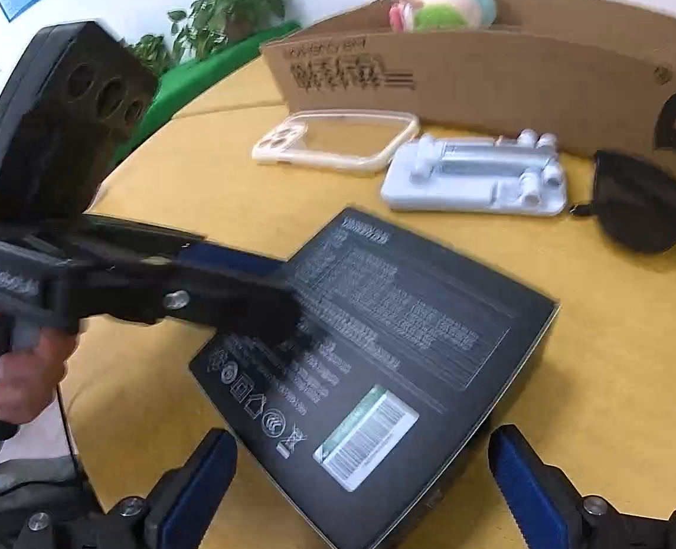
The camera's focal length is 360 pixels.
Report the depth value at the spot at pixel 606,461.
approximately 9.8cm
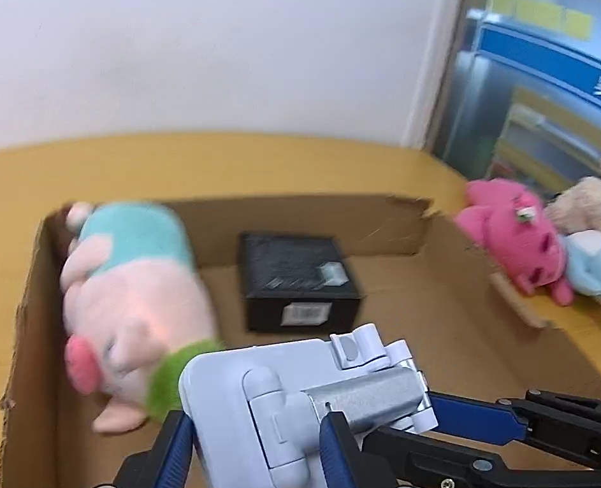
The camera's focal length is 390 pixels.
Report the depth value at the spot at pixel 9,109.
approximately 59.8cm
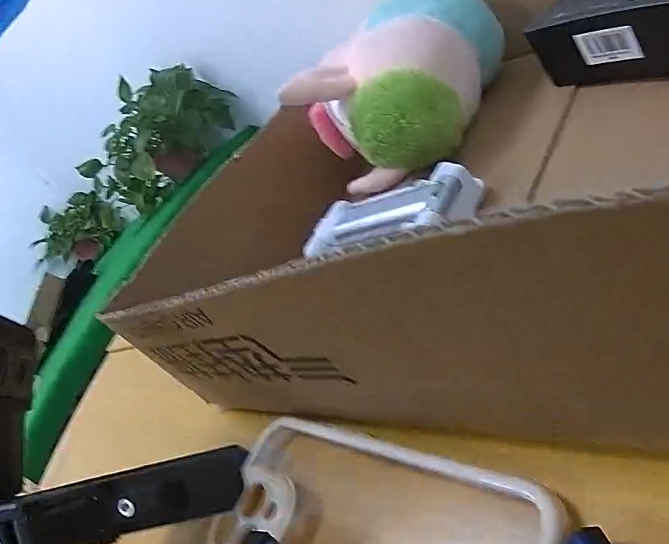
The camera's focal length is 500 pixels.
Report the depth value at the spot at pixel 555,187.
approximately 20.6cm
